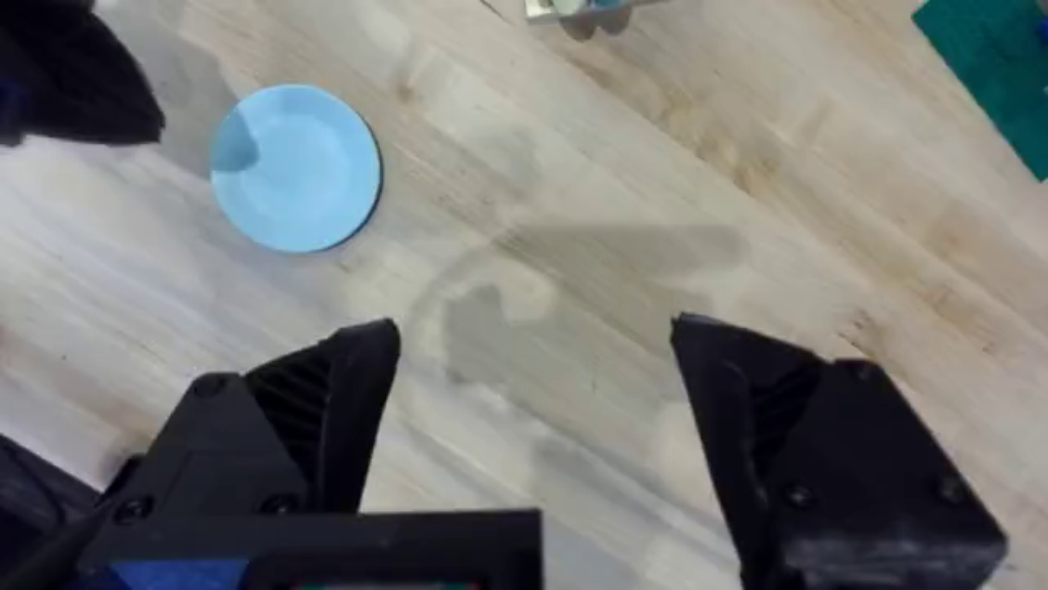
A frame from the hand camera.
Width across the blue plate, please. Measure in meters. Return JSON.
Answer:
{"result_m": 0.118}
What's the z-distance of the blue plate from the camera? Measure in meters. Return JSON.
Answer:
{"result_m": 0.418}
